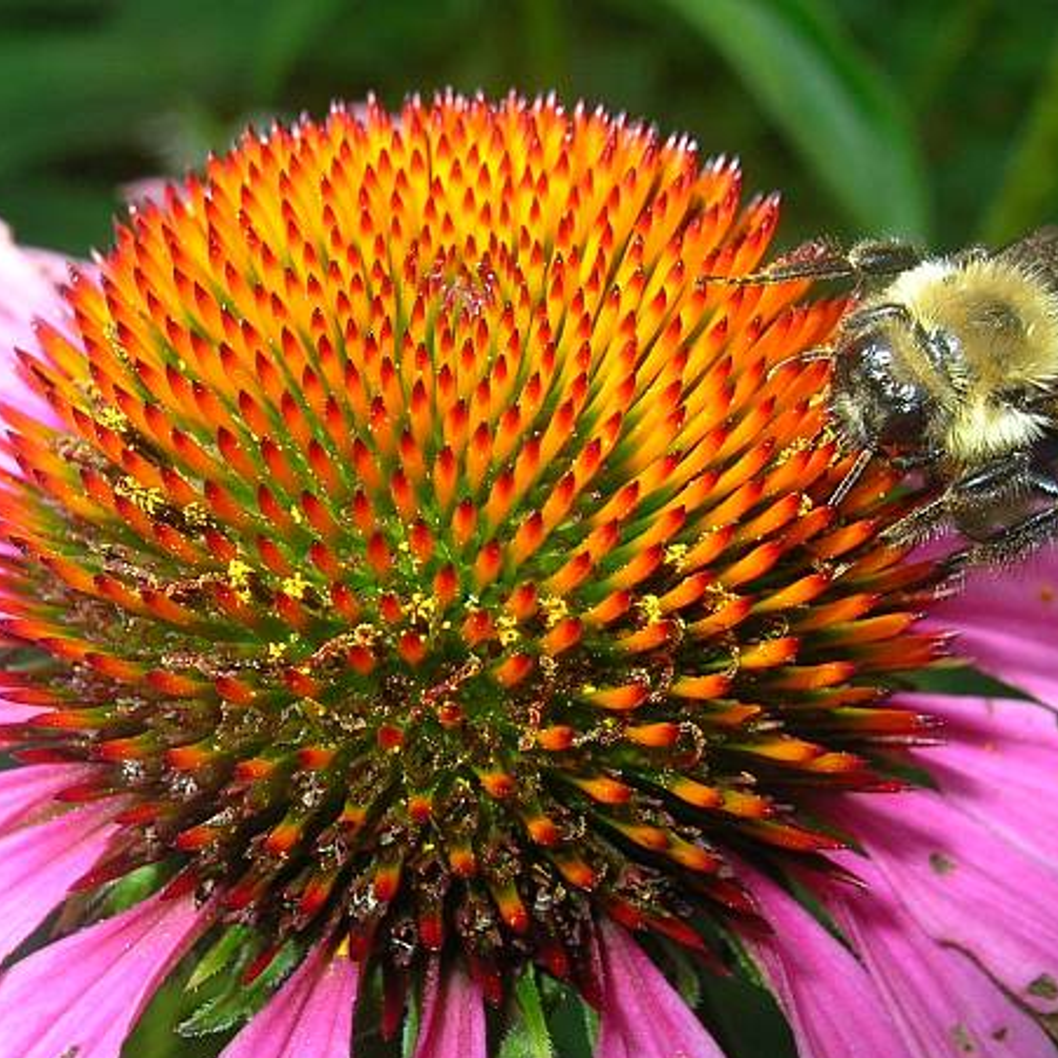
Q: How far does the spot at (622,465) lie from the point of view of this shot? Report lengths in m.
A: 0.086 m
Q: Is the spot at (580,580) nearer to the camera than the spot at (5,308), or the other way round?
A: the spot at (580,580)
Q: 0.057 m — is the flower disc florets located at (444,543) closer than that to the camera? Return a boolean.
A: false
Q: dist the spot at (939,390) to the spot at (580,580)? Report lengths in m.
A: 0.015 m
